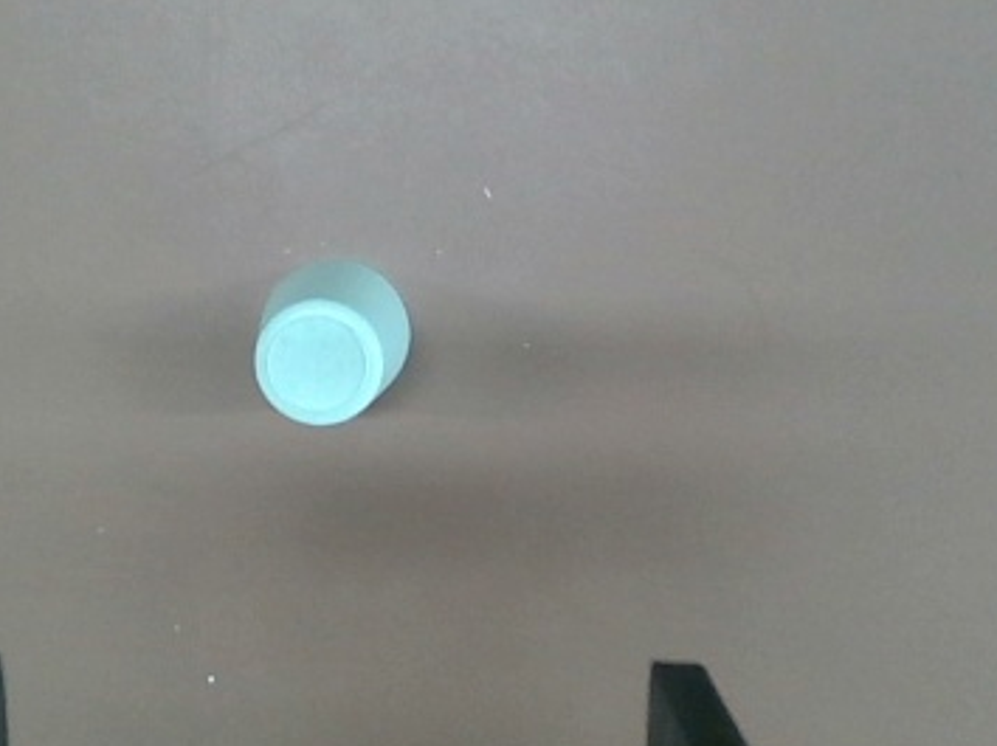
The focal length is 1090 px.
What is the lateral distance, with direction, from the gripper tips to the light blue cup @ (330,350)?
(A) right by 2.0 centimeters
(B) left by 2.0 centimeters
(B) left by 2.0 centimeters
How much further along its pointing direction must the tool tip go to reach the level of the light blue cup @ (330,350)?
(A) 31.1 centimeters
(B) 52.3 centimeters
(A) 31.1 centimeters
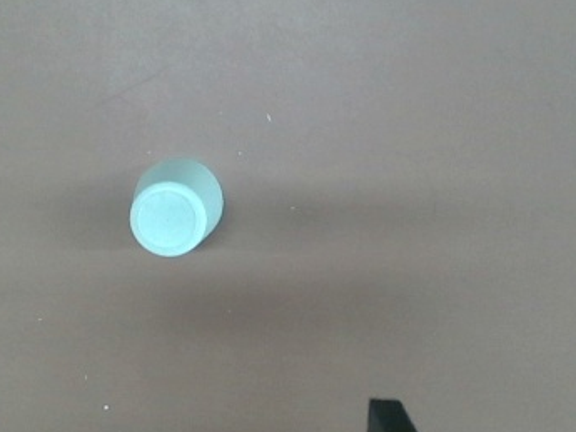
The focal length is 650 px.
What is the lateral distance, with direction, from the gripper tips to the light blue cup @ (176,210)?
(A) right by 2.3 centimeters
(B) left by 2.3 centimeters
(B) left by 2.3 centimeters
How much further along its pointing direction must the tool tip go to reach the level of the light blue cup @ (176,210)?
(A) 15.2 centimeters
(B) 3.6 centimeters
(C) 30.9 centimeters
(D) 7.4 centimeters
(C) 30.9 centimeters
